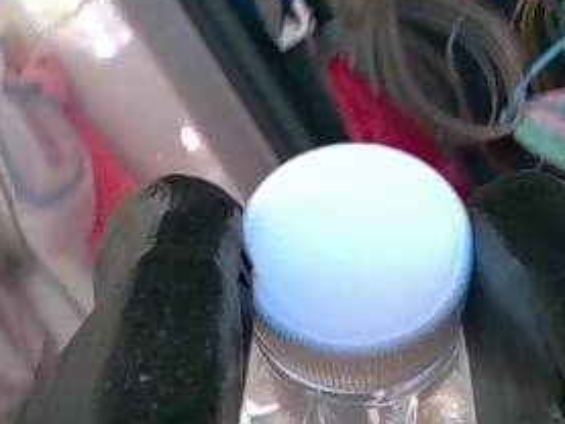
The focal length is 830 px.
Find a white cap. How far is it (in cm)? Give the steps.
Pixel: (357, 235)
Edge pixels: (345, 146), (379, 388)
Size in the image = √((379 − 345)² + (388 − 146)²) = 244 px
True size ≈ 3.0 cm
Distance from the camera = focal length × true size ÷ size in the image = 830 × 3.0 ÷ 244 = 10.2 cm
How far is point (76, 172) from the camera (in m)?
0.90
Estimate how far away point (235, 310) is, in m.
0.08
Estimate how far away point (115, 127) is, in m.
0.88
